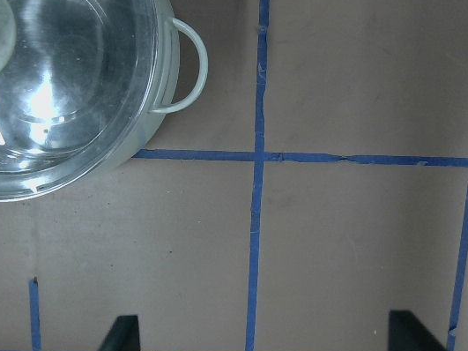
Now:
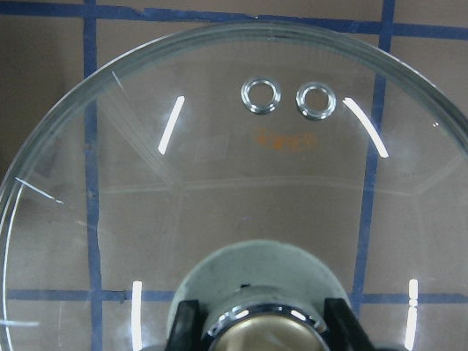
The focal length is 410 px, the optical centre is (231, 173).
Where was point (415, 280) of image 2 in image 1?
out of view
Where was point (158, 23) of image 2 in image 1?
out of view
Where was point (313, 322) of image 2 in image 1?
out of view
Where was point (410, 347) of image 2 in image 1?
out of view
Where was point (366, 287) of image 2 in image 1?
out of view
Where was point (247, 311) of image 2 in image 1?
out of view
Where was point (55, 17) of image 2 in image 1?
out of view
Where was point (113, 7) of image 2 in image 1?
out of view
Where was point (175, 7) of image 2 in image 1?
out of view
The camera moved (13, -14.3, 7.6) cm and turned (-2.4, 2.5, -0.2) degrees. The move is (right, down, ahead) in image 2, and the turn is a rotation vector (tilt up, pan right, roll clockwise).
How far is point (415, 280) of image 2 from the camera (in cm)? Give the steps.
Same point in image 1: out of view, so can't triangulate
Estimated depth ≈ 34.6 cm
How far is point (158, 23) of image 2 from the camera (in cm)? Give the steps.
Same point in image 1: out of view, so can't triangulate
Estimated depth ≈ 31.9 cm
